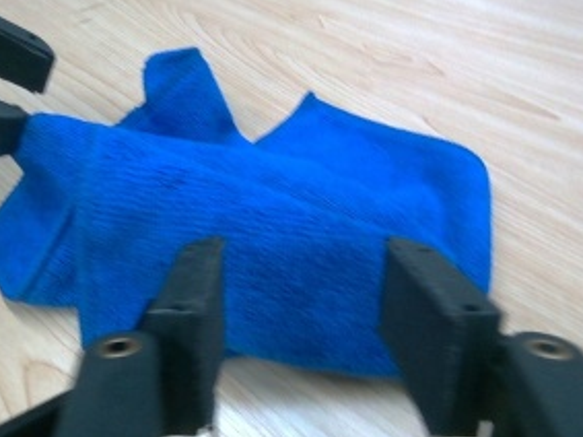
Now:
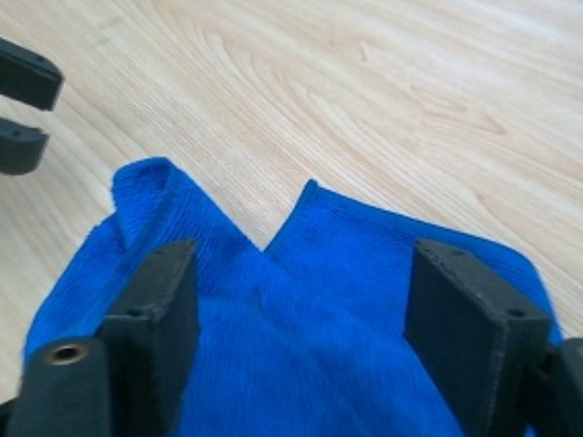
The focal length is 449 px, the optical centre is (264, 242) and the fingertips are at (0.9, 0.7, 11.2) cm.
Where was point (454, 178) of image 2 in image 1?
[402, 107]
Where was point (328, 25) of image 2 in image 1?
[289, 3]
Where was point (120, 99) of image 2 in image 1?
[105, 63]
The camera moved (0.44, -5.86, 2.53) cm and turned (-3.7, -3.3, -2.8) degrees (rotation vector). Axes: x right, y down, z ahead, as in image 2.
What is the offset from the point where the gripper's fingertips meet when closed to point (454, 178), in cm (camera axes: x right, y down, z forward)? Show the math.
Same point in image 1: (402, 107)
Lens distortion: small
With the camera's turn undone = (402, 107) rotated by (3.7, 3.3, 2.8) degrees = (442, 79)
Disparity in y = 79 - 178 = -99 px
Pixels from centre = 79 - 242 = -163 px
Depth = (focal length * move down - pixels from centre * move ahead) / disparity = (449 * (-5.86) - (-163) * 2.53) / (-99) = (-2631.14 - (-412.39)) / (-99) = -2218.75 / (-99) = 22.4 cm
Right of the camera = (x - centre x) * depth / focal length = (454 - 264) * 22.4 / 449 = 9.5 cm
Down from the camera = (y - centre y) * depth / focal length = (178 - 242) * 22.4 / 449 = -3.2 cm
From the fingertips = (right, down, depth) - fingertips = (9.5, -3.2, 22.4) - (0.9, 0.7, 11.2) = (8.6, -3.9, 11.2) cm
Would the fingertips close on that exact spot? no
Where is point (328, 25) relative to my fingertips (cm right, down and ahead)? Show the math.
Same point in image 1: (289, 3)
Lens distortion: small
With the camera's turn undone = (289, 3) rotated by (3.7, 3.3, 2.8) degrees = (329, -35)
Disparity in y = -35 - 25 = -60 px
Pixels from centre = -35 - 242 = -277 px
Depth = (focal length * move down - pixels from centre * move ahead) / disparity = (449 * (-5.86) - (-277) * 2.53) / (-60) = (-2631.14 - (-700.81)) / (-60) = -1930.33 / (-60) = 32.2 cm
Right of the camera = (x - centre x) * depth / focal length = (328 - 264) * 32.2 / 449 = 4.6 cm
Down from the camera = (y - centre y) * depth / focal length = (25 - 242) * 32.2 / 449 = -15.6 cm
From the fingertips = (right, down, depth) - fingertips = (4.6, -15.6, 32.2) - (0.9, 0.7, 11.2) = (3.7, -16.3, 21.0) cm
Would the fingertips close on that exact spot? no
